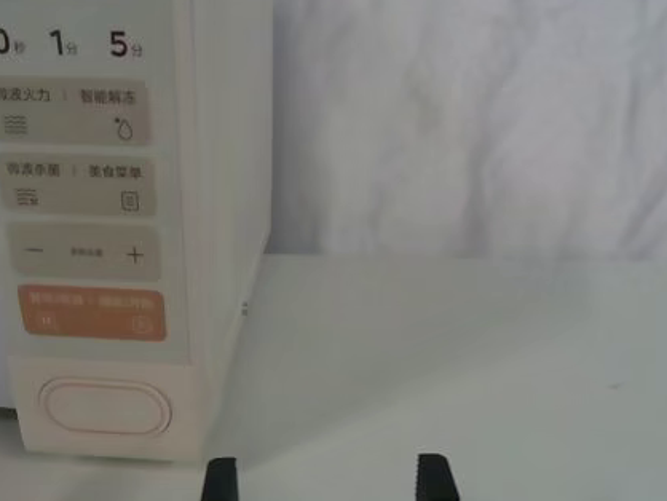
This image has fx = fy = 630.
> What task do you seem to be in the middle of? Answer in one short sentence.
I may be about to operate the microwave, but the photo doesn't show for certain.
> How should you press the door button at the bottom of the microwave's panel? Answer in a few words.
Push its center straight in, gently.
> Is distance camera to the wide pill-shaped cream button seen at (102,407) smaller than 10cm? Return a boolean.
False
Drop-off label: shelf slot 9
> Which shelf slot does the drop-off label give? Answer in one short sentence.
The drop-off label gives shelf slot 9.
> Of the spot at pixel (603,500) and the spot at pixel (150,189), which one is farther from the camera?
spot at pixel (603,500)
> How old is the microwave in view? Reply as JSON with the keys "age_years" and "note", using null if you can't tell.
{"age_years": null, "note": "The microwave's age can't be told from the photo."}
